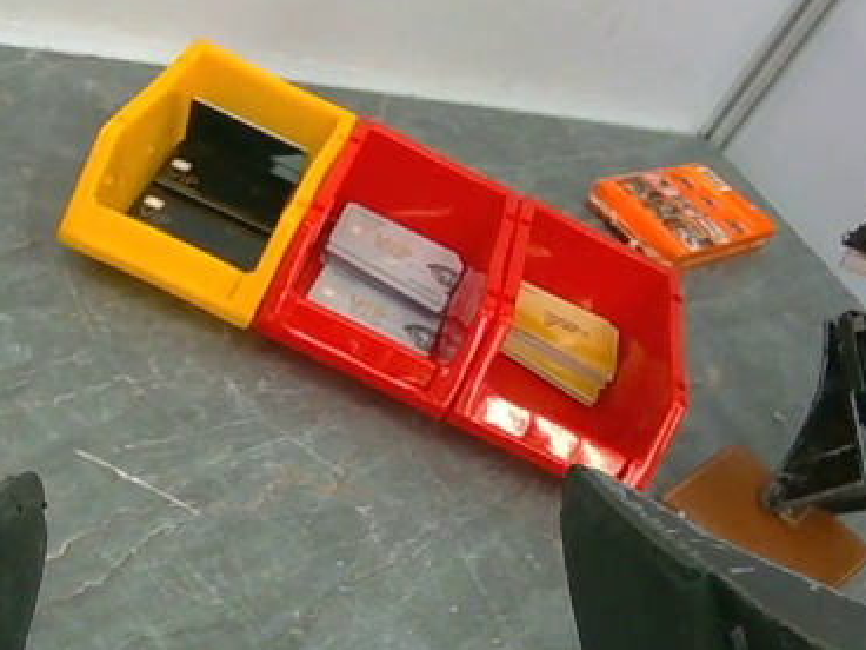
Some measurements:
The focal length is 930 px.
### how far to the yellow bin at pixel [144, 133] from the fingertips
That's about 0.449 m.

